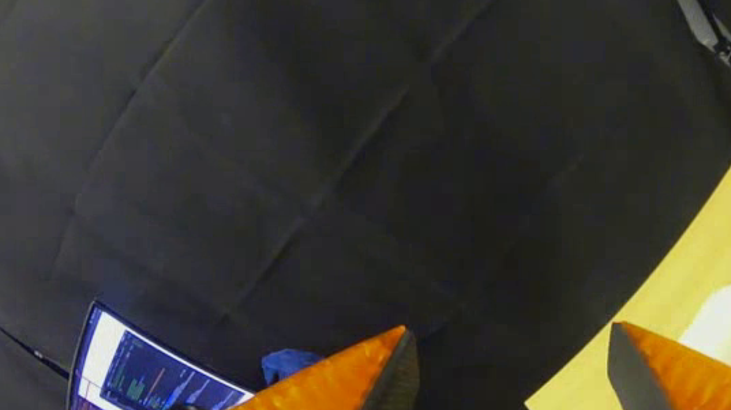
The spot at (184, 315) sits 82.0 centimetres from the camera.
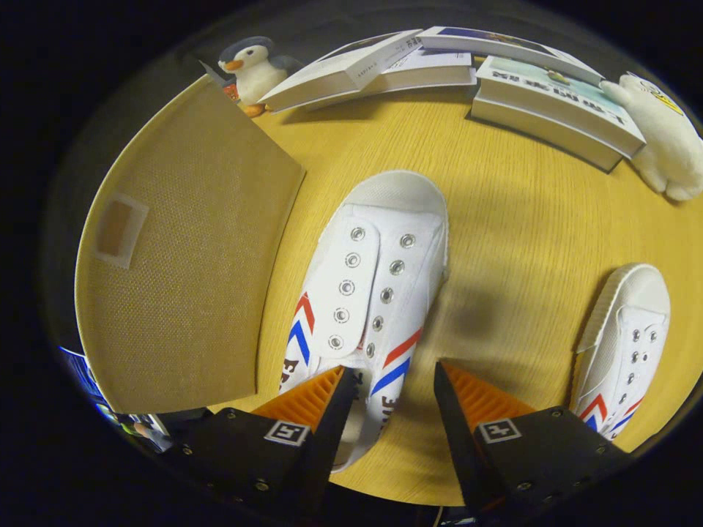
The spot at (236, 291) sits 17.7 centimetres from the camera.
